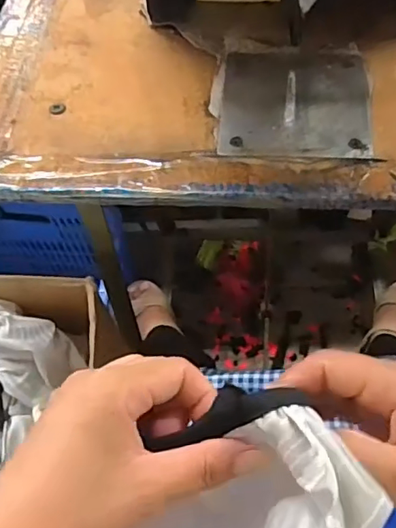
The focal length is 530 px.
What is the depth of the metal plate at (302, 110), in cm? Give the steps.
Endpoints: (214, 103), (370, 103)
Physical size ~ 13.6 cm
Size in the image = 370 - 214 = 156 px
Distance = focal length * physical size / size in the image = 530 * 13.6 / 156 = 46.2 cm
